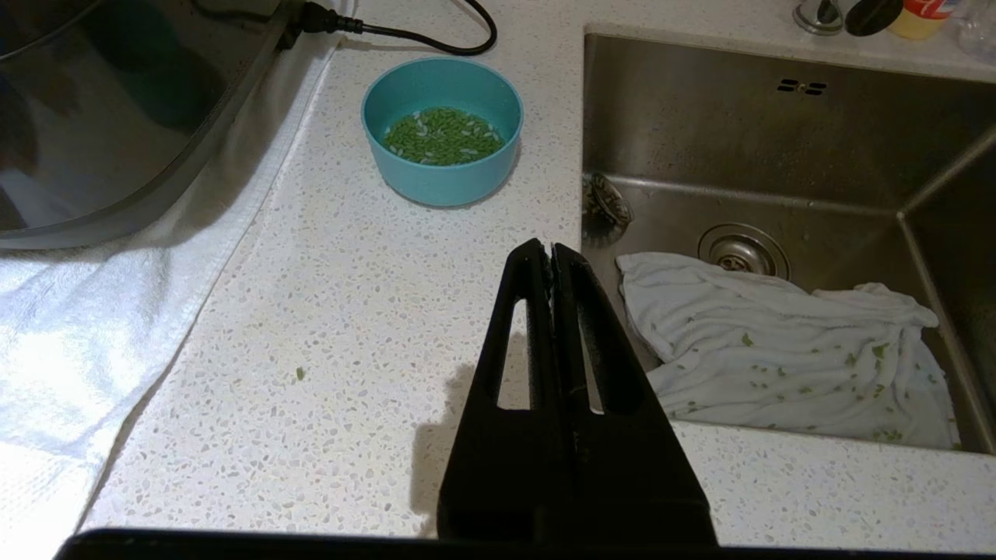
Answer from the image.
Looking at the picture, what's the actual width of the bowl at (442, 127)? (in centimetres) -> I'd estimate 10.6 centimetres.
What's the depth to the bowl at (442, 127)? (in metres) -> It's 0.377 metres away.
